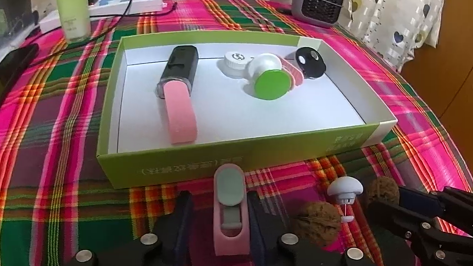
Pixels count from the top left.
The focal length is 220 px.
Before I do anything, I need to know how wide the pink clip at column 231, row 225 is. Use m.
0.017 meters
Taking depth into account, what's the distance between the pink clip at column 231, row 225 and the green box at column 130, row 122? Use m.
0.110 meters
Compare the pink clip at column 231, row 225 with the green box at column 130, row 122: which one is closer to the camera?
The pink clip
